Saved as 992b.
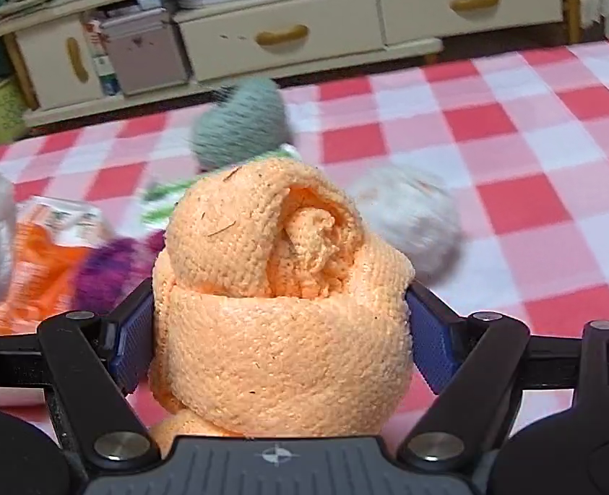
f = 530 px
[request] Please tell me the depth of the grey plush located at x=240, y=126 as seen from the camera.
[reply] Depth: 36.7 cm.
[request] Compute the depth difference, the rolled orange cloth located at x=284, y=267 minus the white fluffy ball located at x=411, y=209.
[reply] Close to -12.8 cm.
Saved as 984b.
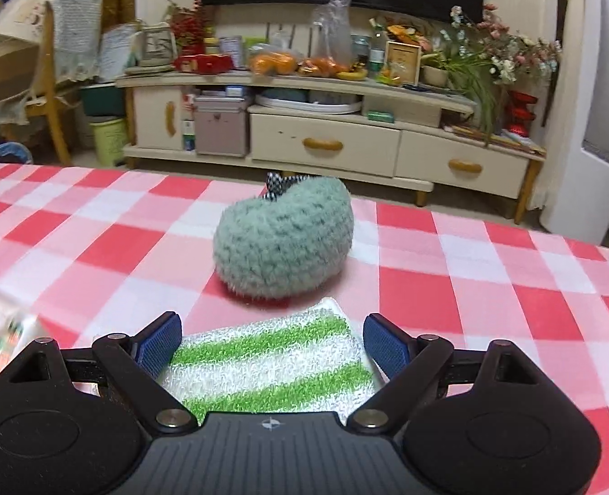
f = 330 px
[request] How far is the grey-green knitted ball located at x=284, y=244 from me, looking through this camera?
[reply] Roughly 17.0 cm from the viewpoint.
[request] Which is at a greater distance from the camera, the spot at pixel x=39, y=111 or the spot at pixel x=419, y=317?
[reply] It's the spot at pixel x=39, y=111.
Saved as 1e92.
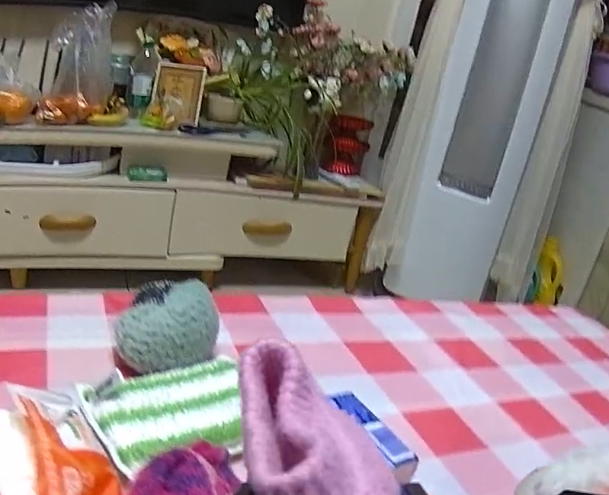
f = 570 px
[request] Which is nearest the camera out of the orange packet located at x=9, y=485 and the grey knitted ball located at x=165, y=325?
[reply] The orange packet is in front.
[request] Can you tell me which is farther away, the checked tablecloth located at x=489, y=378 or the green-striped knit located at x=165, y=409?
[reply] The checked tablecloth, by depth.
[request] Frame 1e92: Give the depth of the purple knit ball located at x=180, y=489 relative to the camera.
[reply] It's 21.6 cm away.
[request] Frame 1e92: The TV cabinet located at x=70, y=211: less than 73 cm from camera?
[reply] no
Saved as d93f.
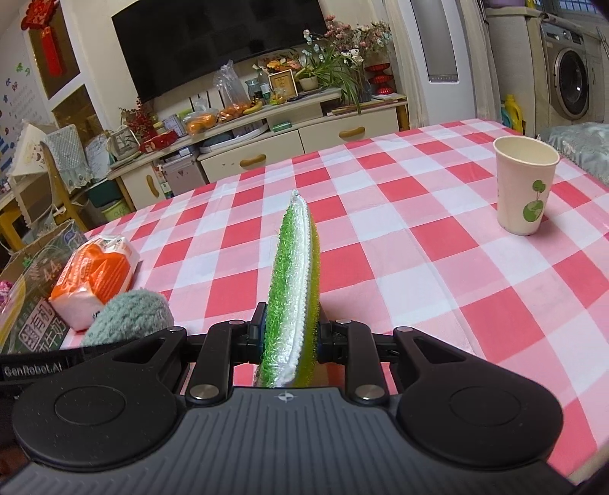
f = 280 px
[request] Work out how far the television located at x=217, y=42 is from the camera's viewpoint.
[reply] Roughly 122.9 cm.
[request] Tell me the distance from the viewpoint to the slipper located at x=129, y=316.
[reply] The camera is 18.3 cm from the slipper located at x=129, y=316.
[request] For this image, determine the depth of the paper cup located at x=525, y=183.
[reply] Somewhere near 18.2 cm.
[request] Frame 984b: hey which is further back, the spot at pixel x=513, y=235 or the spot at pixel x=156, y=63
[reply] The spot at pixel x=156, y=63 is further.
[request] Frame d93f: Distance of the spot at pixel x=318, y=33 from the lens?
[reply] 121.4 cm or so.
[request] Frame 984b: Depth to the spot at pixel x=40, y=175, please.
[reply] Looks like 30.9 cm.
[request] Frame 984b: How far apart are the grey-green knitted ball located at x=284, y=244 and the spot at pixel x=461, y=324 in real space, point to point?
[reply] I get 11.4 cm.
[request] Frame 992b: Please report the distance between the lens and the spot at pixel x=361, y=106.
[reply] Estimated at 42.5 cm.
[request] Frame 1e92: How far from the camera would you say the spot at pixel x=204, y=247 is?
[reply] Somewhere near 141.5 cm.
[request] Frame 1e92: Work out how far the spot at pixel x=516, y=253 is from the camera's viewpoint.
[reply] The camera is 157.9 cm from the spot at pixel x=516, y=253.
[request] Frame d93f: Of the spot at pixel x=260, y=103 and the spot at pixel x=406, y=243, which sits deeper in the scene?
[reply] The spot at pixel x=260, y=103 is farther.
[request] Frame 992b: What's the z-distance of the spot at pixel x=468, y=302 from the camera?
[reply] About 25.4 cm.
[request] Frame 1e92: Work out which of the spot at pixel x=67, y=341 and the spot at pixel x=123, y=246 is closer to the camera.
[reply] The spot at pixel x=67, y=341 sits closer.
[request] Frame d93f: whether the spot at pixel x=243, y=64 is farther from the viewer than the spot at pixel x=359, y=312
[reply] yes
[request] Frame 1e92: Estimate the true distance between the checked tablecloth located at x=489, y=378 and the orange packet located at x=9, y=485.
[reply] About 43.1 cm apart.
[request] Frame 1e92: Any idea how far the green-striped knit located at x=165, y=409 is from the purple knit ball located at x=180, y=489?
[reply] My estimate is 11.5 cm.
